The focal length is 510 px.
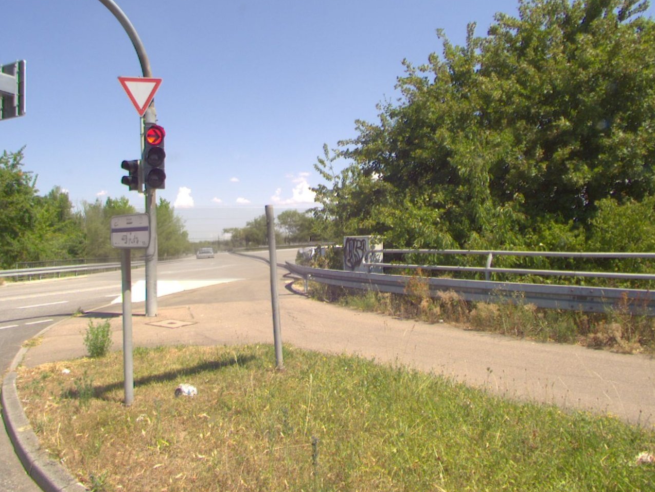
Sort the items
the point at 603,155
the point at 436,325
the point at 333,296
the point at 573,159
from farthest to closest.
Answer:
the point at 333,296, the point at 573,159, the point at 603,155, the point at 436,325

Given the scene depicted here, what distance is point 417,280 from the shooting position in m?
8.20

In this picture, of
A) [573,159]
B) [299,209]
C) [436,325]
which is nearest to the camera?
[436,325]

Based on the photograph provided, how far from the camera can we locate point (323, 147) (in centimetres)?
1894

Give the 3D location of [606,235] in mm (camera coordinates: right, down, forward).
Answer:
(4511, -170, 8602)

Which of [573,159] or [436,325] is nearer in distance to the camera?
[436,325]

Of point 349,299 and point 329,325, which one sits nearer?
point 329,325

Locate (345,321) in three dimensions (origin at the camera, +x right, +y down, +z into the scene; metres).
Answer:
(0.28, 1.16, 8.16)

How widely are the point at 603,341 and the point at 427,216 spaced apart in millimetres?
3873

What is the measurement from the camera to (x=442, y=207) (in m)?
10.7

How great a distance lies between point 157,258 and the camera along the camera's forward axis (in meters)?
4.28

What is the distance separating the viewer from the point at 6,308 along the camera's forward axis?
12223mm

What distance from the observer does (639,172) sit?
9070mm

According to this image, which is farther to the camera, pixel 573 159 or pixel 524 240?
pixel 573 159

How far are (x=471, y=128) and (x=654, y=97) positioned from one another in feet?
10.1

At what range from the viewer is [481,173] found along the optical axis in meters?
8.63

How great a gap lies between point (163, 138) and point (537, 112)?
7.11 metres

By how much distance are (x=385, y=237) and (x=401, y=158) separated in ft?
8.82

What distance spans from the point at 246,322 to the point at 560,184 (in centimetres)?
606

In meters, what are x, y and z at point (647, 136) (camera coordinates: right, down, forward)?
(4.98, -1.65, 8.31)

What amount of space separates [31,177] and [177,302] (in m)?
27.4

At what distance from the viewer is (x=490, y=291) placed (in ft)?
25.1

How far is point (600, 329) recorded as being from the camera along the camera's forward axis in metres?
6.92
